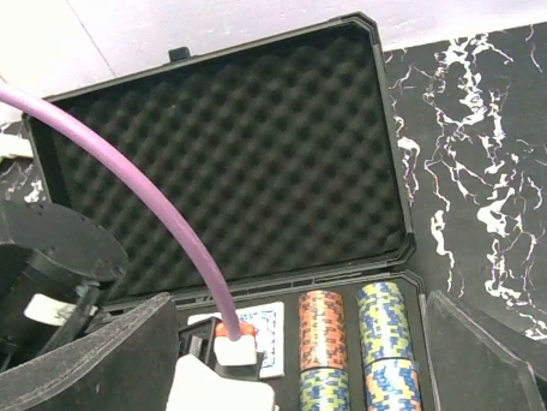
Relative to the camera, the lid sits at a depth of eighteen inches.
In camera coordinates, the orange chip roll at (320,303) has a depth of seventeen inches.
